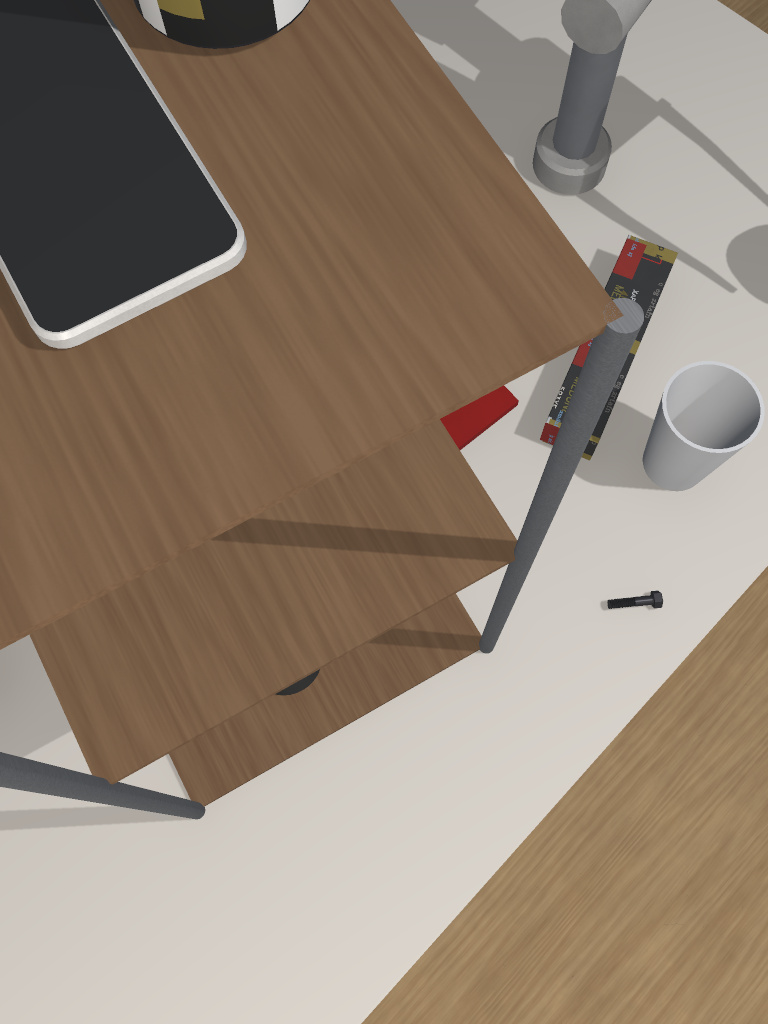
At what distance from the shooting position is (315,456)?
287mm

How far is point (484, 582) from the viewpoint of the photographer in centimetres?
79.6

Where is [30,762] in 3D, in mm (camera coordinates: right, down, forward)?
(-143, 101, 394)

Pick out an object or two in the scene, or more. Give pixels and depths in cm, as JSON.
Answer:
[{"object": "bolt", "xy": [637, 601], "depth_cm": 77.8}]

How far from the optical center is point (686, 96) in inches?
37.59

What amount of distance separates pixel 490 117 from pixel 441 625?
508 millimetres

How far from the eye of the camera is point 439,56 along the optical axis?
976mm

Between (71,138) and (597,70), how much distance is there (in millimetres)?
595

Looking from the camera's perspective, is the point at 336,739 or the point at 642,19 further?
the point at 642,19

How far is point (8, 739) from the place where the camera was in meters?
0.760

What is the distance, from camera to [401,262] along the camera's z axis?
0.308 metres

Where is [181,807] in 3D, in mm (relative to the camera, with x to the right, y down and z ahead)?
(-137, 200, 660)

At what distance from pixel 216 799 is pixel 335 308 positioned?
0.533m

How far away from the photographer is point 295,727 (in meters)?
0.755

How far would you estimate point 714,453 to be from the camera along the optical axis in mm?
714

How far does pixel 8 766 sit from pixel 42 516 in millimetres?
135

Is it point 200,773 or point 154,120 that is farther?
point 200,773

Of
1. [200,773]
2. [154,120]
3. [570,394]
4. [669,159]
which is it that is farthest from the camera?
[669,159]
